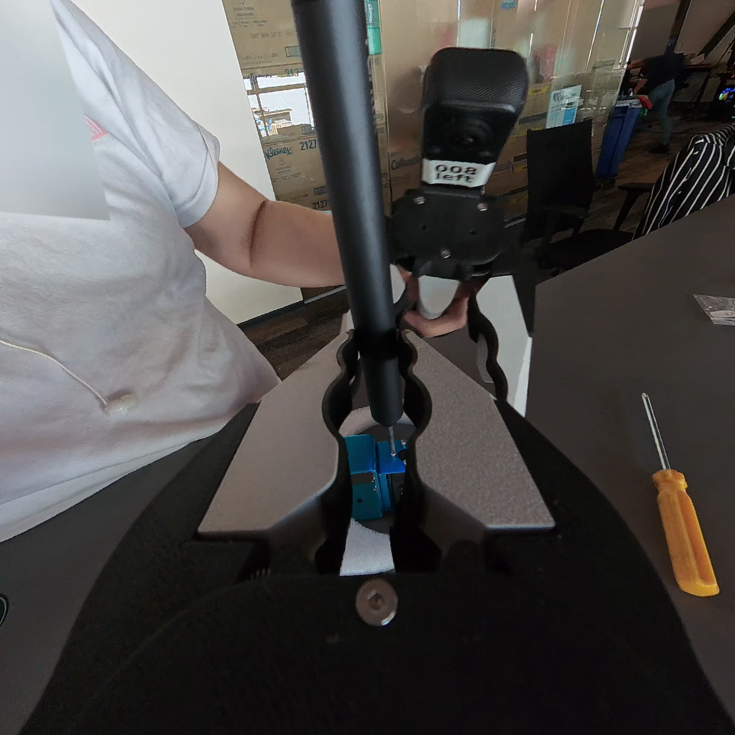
which one closer to camera, the spot at pixel [299, 359] or the spot at pixel [36, 458]?
The spot at pixel [36, 458].
the spot at pixel [366, 264] vs the spot at pixel [35, 275], which is further away
The spot at pixel [35, 275].
Give the depth of the spot at pixel [589, 157] relative to the camera. Use m.
1.871 meters.
How far is the spot at pixel [589, 157] away from the spot at pixel [540, 223], in m?
0.508 meters.
